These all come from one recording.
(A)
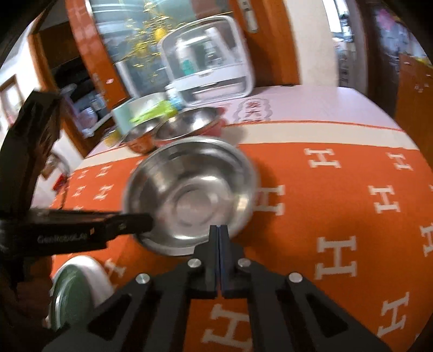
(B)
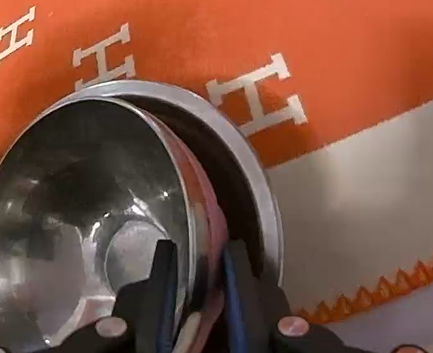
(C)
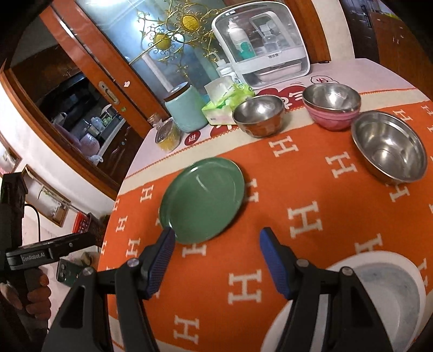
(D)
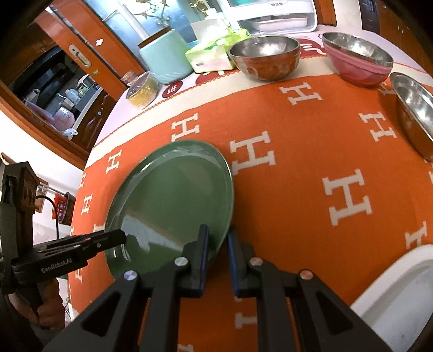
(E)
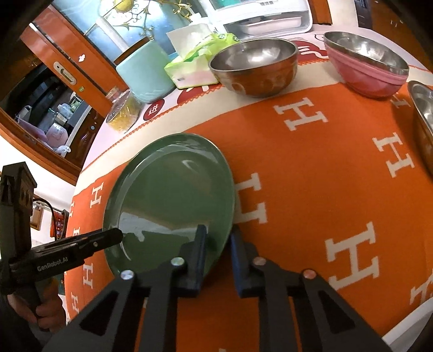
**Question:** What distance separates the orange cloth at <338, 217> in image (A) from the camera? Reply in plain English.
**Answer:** It's 14.6 centimetres away.

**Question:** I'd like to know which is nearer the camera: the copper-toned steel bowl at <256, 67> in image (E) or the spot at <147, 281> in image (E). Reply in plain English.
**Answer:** It looks like the spot at <147, 281> in image (E) is nearer.

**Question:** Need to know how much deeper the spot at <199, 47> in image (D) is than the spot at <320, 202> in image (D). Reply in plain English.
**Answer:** My estimate is 11.5 centimetres.

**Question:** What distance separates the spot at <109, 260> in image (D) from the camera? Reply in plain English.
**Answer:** 14.6 centimetres.

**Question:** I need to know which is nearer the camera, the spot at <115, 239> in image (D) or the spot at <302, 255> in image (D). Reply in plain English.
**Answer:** The spot at <302, 255> in image (D) sits closer.

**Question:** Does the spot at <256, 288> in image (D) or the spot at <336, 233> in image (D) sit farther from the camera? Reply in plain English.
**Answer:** The spot at <336, 233> in image (D) is farther.

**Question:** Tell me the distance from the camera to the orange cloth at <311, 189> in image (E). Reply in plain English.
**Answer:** The camera is 11.6 centimetres from the orange cloth at <311, 189> in image (E).

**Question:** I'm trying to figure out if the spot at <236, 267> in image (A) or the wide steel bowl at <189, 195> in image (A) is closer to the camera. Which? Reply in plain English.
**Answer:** The spot at <236, 267> in image (A) is nearer.

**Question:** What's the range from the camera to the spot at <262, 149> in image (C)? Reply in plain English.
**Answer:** It's about 30.9 centimetres away.

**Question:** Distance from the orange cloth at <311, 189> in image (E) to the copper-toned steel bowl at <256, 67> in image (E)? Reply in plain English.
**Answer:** Roughly 11.9 centimetres in a straight line.

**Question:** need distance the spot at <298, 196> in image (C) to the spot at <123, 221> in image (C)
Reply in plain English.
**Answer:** My estimate is 42.1 centimetres.

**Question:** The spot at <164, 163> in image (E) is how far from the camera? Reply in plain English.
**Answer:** Roughly 19.0 centimetres.

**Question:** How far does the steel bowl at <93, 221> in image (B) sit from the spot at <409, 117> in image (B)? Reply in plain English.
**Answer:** ~15.8 centimetres

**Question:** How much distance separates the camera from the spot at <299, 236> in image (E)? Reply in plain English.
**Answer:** It's roughly 10.7 centimetres from the lens.

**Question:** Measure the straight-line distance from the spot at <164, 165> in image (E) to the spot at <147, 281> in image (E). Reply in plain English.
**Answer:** Best guess: 14.4 centimetres.

